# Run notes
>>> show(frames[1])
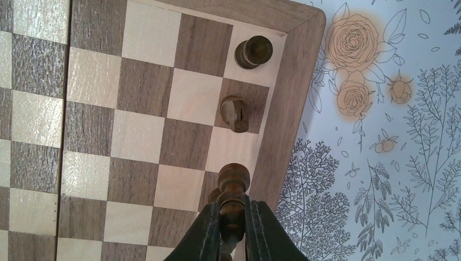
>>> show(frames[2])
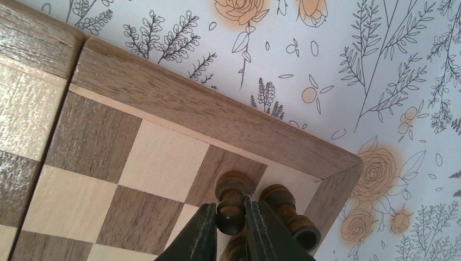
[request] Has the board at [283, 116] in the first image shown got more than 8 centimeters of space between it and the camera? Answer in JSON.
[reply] {"answer": true}
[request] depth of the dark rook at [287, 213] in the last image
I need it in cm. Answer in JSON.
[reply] {"answer_cm": 9.9}
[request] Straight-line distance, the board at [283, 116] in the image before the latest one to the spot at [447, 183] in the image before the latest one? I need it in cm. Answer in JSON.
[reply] {"answer_cm": 17.6}
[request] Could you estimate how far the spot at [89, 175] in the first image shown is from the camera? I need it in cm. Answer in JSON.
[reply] {"answer_cm": 14.7}
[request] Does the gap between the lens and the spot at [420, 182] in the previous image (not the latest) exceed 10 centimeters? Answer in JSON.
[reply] {"answer": true}
